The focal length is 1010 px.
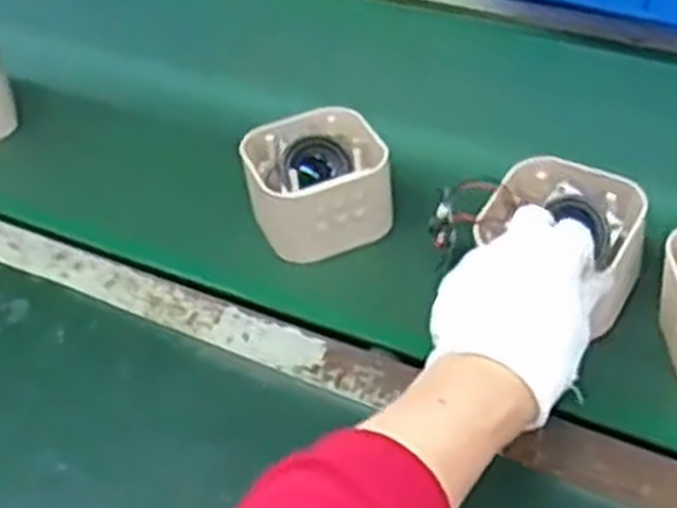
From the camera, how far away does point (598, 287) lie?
0.54m

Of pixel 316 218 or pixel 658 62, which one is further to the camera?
pixel 658 62

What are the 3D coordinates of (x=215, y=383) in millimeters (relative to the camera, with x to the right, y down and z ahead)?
(-71, 75, 596)

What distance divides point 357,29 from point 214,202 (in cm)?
21.5

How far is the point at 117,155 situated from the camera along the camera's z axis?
0.87 m

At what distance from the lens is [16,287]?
2.217 ft

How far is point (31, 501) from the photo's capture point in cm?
54.8

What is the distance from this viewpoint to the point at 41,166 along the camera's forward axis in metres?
0.86

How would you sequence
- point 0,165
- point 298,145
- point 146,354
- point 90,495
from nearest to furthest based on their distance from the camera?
point 90,495
point 146,354
point 298,145
point 0,165

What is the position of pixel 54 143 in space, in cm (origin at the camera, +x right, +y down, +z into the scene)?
(-23.7, -9.2, 85.5)

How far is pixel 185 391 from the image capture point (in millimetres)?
594

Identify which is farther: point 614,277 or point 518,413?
point 614,277

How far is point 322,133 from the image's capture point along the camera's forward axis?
702 millimetres

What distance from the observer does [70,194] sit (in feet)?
2.86

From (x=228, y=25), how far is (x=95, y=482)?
58.8cm

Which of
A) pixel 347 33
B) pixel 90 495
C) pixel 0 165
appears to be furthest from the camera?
pixel 347 33

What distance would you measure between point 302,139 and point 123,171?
245 millimetres

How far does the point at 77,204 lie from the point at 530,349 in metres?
0.51

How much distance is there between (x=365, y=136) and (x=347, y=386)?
19.1cm

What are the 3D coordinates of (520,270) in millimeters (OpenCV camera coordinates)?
(92, 8, 506)

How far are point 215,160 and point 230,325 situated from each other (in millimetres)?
302

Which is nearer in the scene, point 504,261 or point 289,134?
point 504,261

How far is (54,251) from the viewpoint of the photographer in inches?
27.91
